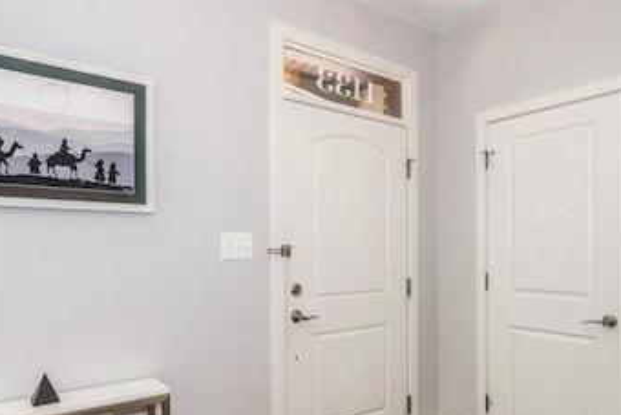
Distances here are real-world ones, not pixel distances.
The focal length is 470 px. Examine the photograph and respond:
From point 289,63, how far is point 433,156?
1220 mm

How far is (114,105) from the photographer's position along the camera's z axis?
6.71 feet

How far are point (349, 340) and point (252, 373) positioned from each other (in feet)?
2.16

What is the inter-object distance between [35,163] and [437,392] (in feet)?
8.85

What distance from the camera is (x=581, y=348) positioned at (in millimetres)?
2382

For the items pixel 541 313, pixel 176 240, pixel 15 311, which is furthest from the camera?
pixel 541 313

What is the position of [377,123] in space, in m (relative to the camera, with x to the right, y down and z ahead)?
(0.43, -0.50, 2.95)

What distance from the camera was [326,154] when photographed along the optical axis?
107 inches

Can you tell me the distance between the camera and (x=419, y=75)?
3.21 m

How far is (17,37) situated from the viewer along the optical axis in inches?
74.6

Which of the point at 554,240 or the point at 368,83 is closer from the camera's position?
the point at 554,240

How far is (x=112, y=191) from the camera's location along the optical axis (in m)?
2.00

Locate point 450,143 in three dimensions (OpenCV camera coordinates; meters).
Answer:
(0.96, -0.42, 3.18)

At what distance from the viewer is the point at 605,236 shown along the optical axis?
233 centimetres

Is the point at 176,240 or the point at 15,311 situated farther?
the point at 176,240

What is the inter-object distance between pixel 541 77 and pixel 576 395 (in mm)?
1799

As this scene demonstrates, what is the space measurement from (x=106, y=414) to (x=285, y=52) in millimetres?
1948

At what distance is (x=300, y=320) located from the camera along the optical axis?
2514 mm

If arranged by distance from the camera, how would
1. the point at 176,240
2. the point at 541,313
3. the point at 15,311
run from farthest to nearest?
the point at 541,313 > the point at 176,240 > the point at 15,311

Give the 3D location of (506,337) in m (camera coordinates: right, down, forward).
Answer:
(1.21, 0.80, 2.73)

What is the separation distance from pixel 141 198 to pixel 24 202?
0.42 m

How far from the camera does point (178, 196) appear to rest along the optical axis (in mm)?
2191
